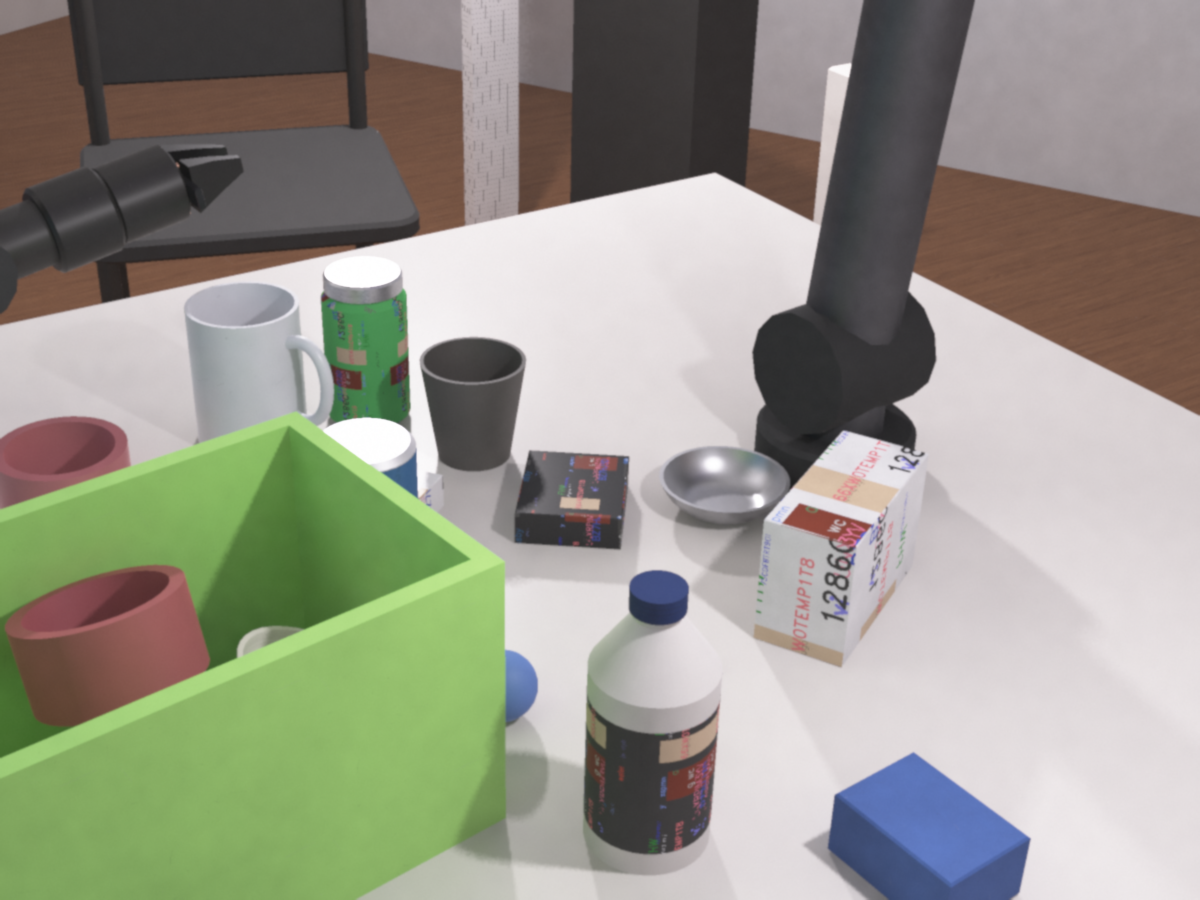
Input: Checking: how far is the bottle at (x=651, y=733) from my camera right now? Use metres. No need to be exact.
Output: 0.8 m
Input: From this vantage point, how far off is the jar at (x=366, y=339)? Use metres. No need to be exact.
Output: 1.2 m
Input: In this picture, how far from the camera is the box at (x=839, y=547)? Use metres. No need to be exact.
Output: 1.0 m
